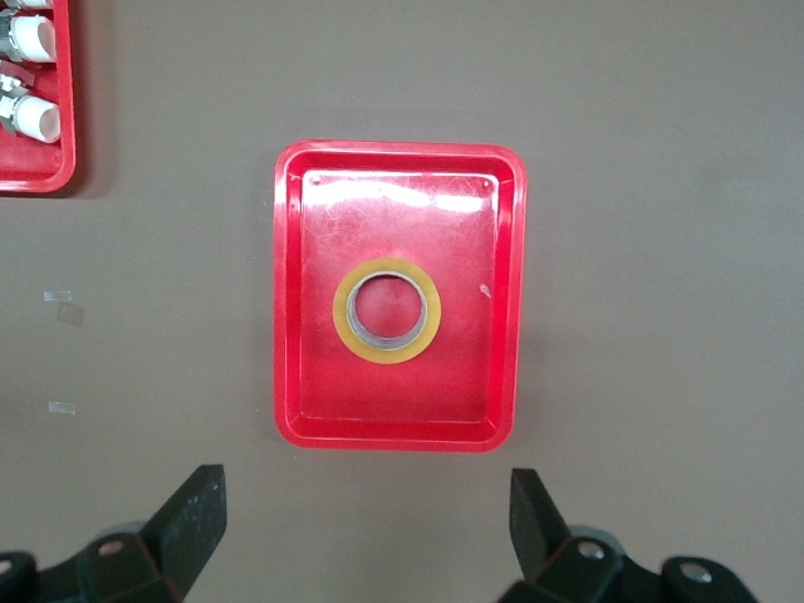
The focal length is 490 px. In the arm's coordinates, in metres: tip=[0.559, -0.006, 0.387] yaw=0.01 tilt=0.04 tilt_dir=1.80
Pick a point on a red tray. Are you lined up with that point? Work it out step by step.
Red tray: pixel (415, 214)
Going straight down, the gripper lands at: (395, 328)
Offset right in the picture ≈ 0.023 m
Offset up in the picture ≈ 0.129 m
Picture right, in the arm's axes = (cos(yaw), sin(yaw)) = (cos(0.01), sin(0.01)) = (1.000, 0.010)
Picture up, in the arm's axes = (-sin(yaw), cos(yaw)) = (-0.010, 1.000)
Move = offset right * picture right + offset up * picture up = 0.023 * (1.000, 0.010) + 0.129 * (-0.010, 1.000) = (0.022, 0.129) m
Target = tip + move = (0.559, -0.006) + (0.022, 0.129) = (0.581, 0.123) m
Distance to move = sqrt(0.022^2 + 0.129^2) = 0.131 m
Lined up (within 0.02 m)? 0.131 >= 0.02, so no
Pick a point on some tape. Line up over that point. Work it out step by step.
Tape: pixel (383, 351)
Going straight down, the gripper lands at: (395, 328)
Offset right in the picture ≈ -0.011 m
Offset up in the picture ≈ -0.016 m
Picture right, in the arm's axes = (cos(yaw), sin(yaw)) = (cos(0.01), sin(0.01)) = (1.000, 0.010)
Picture up, in the arm's axes = (-sin(yaw), cos(yaw)) = (-0.010, 1.000)
Move = offset right * picture right + offset up * picture up = -0.011 * (1.000, 0.010) + (-0.016) * (-0.010, 1.000) = (-0.011, -0.016) m
Target = tip + move = (0.559, -0.006) + (-0.011, -0.016) = (0.548, -0.022) m
Distance to move = sqrt((-0.011)^2 + (-0.016)^2) = 0.019 m
Lined up before moving (within 0.02 m)? 0.019 < 0.02, so yes
